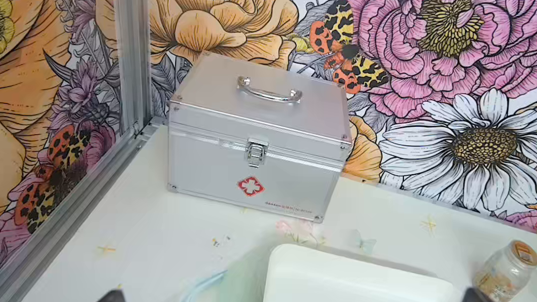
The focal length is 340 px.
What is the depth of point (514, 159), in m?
0.604
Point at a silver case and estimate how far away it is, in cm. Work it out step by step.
Position in the image: (219, 119)
Edges: (168, 116), (346, 156)
Apparent size = sqrt((346 - 168)^2 + (156 - 116)^2) = 182 px
True size ≈ 24.9 cm
Depth = focal length * true size / apparent size = 340 * 24.9 / 182 = 46.5 cm
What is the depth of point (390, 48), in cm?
54.2
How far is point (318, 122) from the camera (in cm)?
48.4
